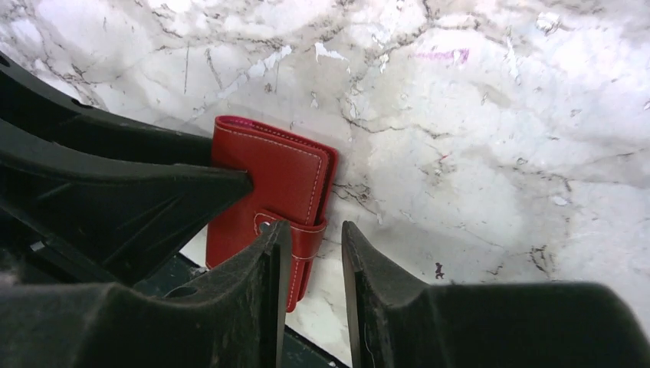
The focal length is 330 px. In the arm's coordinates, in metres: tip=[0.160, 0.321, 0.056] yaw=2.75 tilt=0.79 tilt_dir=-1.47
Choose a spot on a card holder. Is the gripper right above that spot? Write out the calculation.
Card holder: pixel (287, 162)
Going straight down, the gripper lands at: (351, 205)
Error right in the picture ~ -0.030 m
Error up in the picture ~ 0.025 m
Picture right, in the arm's axes = (cos(yaw), sin(yaw)) = (cos(2.75), sin(2.75)) = (-0.924, 0.382)
Picture up, in the arm's axes = (-sin(yaw), cos(yaw)) = (-0.382, -0.924)
Move = error right * picture right + error up * picture up = -0.030 * (-0.924, 0.382) + 0.025 * (-0.382, -0.924) = (0.018, -0.035) m
New position = tip + move = (0.160, 0.321) + (0.018, -0.035) = (0.178, 0.286) m
Length of the move = sqrt(0.018**2 + (-0.035)**2) = 0.039 m
Lined up (within 0.02 m)? 0.039 >= 0.02, so no
